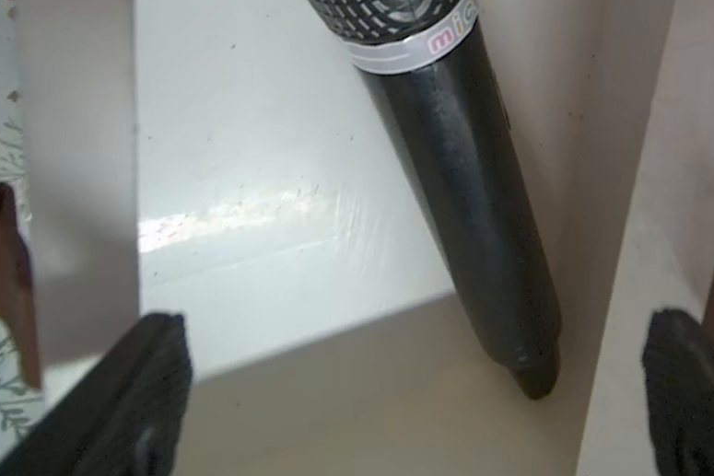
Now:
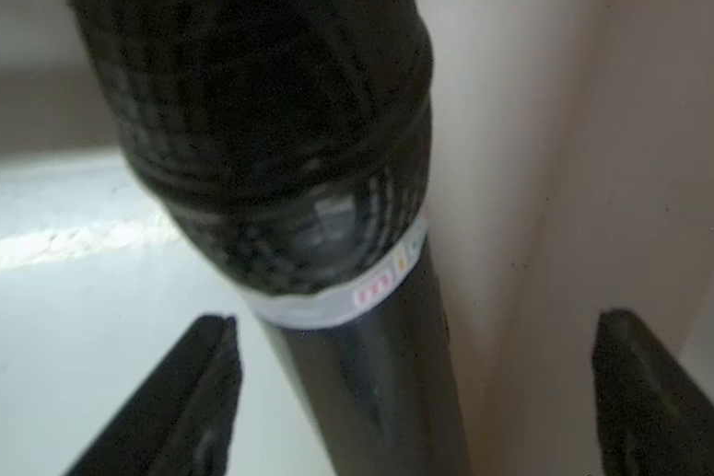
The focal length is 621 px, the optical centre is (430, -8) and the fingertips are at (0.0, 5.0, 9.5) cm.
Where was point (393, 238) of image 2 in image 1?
out of view
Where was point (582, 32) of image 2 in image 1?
out of view
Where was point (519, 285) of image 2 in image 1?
[577, 134]
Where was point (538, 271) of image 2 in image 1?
[589, 119]
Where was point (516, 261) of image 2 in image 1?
[572, 112]
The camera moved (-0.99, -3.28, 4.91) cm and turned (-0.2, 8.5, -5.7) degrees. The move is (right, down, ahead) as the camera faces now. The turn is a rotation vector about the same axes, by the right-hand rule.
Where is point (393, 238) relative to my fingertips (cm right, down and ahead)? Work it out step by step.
In image 1: out of view, so can't triangulate
Depth ≈ 8.5 cm
Right of the camera ≈ -0.5 cm
Down from the camera ≈ 3.1 cm
From the fingertips = (right, down, depth) - fingertips = (-0.5, 3.1, 8.5) - (0.0, 5.0, 9.5) = (-0.5, -1.9, -1.0) cm
Between the fingers? no
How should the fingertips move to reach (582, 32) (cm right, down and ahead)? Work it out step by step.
In image 1: out of view, so can't triangulate
Depth ≈ 14.2 cm
Right of the camera = (x - centre x) × depth / focal length = (582 - 430) × 14.2 / 621 = 3.5 cm
Down from the camera = (y - centre y) × depth / focal length = (32 - (-8)) × 14.2 / 621 = 0.9 cm
From the fingertips = (right, down, depth) - fingertips = (3.5, 0.9, 14.2) - (0.0, 5.0, 9.5) = (3.5, -4.1, 4.7) cm
Between the fingers? no
